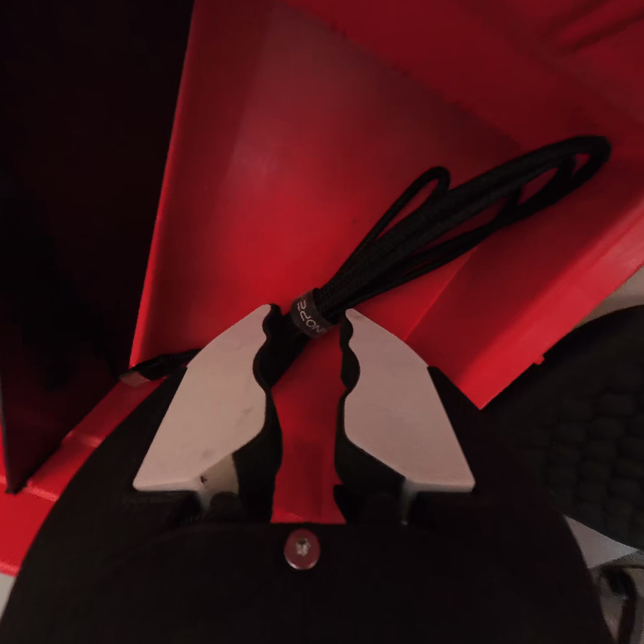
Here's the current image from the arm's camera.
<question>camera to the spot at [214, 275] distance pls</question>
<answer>Roughly 15.2 centimetres.</answer>
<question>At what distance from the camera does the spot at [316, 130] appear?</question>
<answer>Roughly 12.1 centimetres.</answer>
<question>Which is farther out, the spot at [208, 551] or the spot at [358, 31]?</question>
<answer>The spot at [358, 31].</answer>
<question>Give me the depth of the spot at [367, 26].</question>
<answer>Roughly 9.8 centimetres.</answer>
